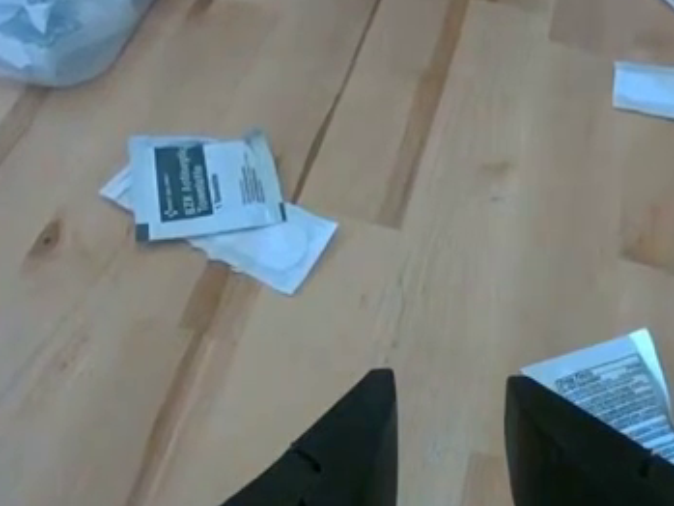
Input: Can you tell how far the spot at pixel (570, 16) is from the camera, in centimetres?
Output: Roughly 32.2 cm from the viewpoint.
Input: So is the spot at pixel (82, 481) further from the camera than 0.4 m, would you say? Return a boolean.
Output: False
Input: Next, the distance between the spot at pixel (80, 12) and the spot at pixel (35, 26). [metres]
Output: ~0.019 m
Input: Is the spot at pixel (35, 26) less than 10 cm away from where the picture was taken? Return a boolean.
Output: False
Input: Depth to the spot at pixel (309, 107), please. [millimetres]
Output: About 286 mm from the camera.
